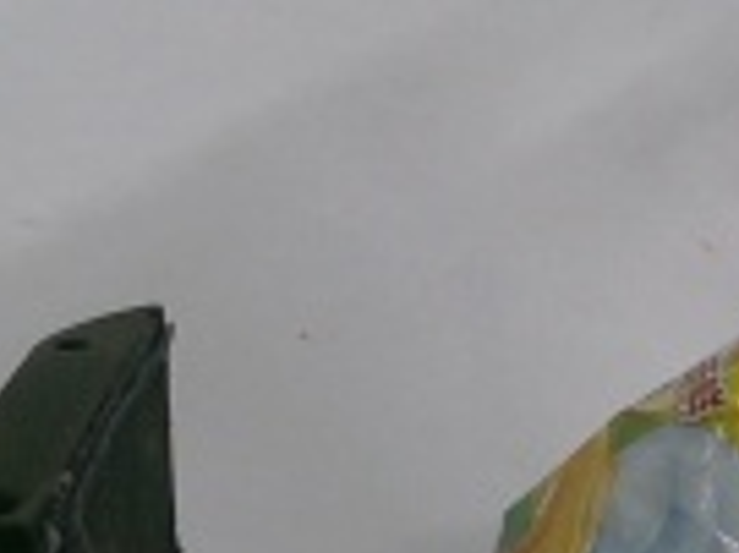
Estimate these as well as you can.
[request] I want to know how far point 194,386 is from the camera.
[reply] 23.9 cm
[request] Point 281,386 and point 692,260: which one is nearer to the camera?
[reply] point 281,386
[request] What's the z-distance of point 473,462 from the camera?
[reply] 25.1 cm
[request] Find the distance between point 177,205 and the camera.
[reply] 26.5 cm
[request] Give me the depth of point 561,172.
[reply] 31.0 cm
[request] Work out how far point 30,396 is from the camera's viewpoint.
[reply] 8.9 cm
